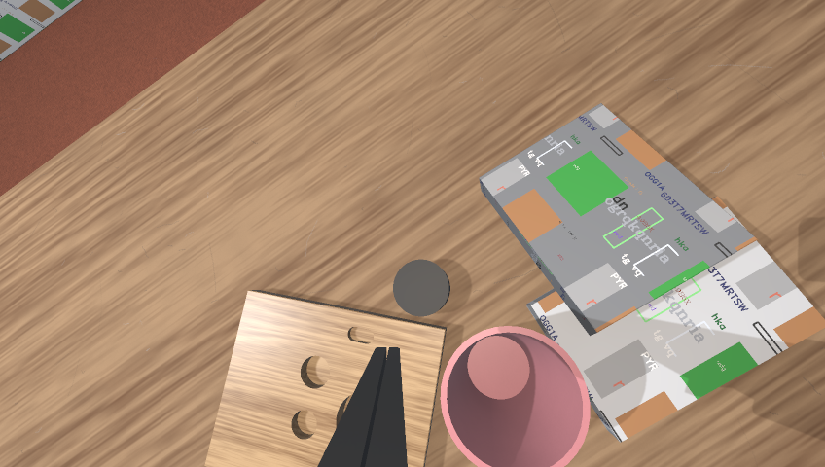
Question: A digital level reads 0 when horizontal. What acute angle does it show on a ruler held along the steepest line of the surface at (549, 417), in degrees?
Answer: ~82°

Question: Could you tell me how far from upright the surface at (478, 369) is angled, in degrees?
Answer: ~90°

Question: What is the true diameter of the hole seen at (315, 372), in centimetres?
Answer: ~2.1cm

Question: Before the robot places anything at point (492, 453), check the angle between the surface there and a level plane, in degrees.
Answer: ~82°

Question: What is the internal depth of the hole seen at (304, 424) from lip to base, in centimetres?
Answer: ~0.9cm

